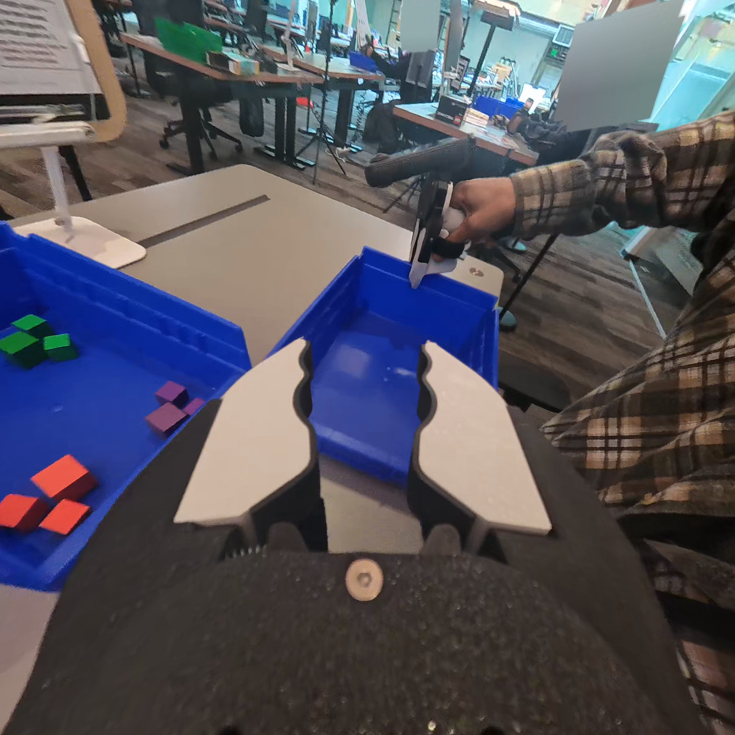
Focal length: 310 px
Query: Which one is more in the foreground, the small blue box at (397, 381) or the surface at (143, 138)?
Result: small blue box at (397, 381)
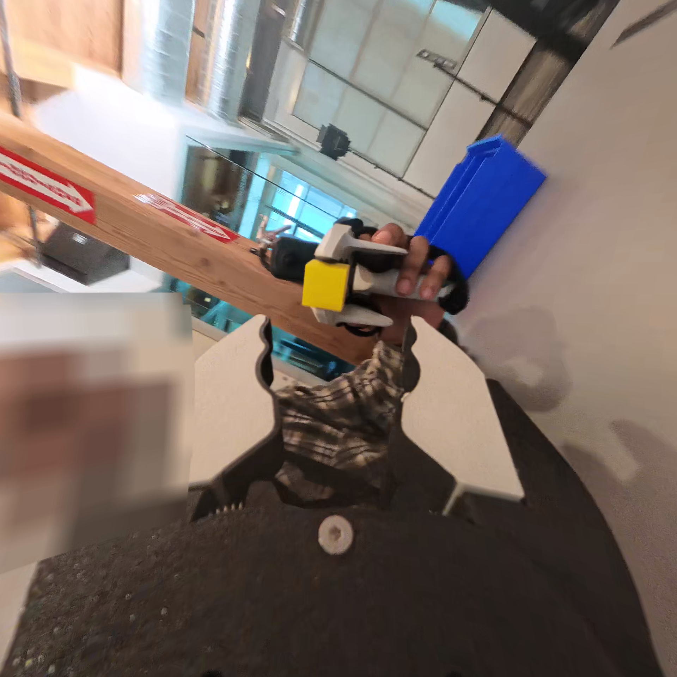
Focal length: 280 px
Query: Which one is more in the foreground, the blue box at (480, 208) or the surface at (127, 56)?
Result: blue box at (480, 208)
